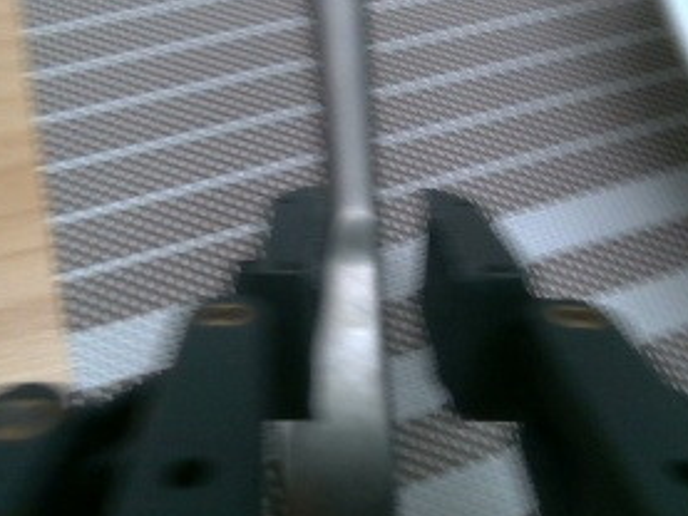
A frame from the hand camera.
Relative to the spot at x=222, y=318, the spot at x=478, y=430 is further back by 3.2 cm.
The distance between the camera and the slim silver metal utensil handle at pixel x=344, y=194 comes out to 11.1 cm.
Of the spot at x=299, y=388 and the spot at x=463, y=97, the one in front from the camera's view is the spot at x=299, y=388.
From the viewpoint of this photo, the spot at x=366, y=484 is 8.6 cm away.
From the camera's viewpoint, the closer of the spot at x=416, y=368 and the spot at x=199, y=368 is the spot at x=199, y=368.
